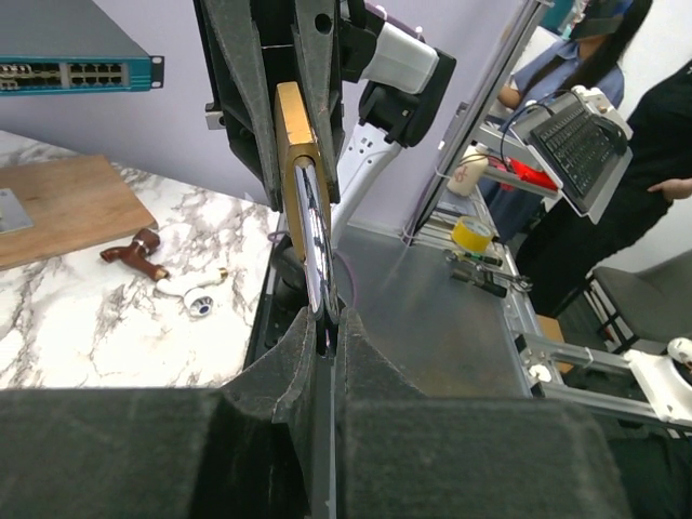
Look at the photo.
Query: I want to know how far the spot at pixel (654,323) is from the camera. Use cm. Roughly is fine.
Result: 182 centimetres
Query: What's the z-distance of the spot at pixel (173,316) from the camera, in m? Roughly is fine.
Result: 0.64 metres
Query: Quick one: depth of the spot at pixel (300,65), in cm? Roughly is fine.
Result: 19 centimetres
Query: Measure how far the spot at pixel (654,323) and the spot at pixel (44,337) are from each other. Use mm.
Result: 2152 millimetres
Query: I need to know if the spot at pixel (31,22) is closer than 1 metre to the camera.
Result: Yes
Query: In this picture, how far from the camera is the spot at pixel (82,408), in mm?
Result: 35 millimetres
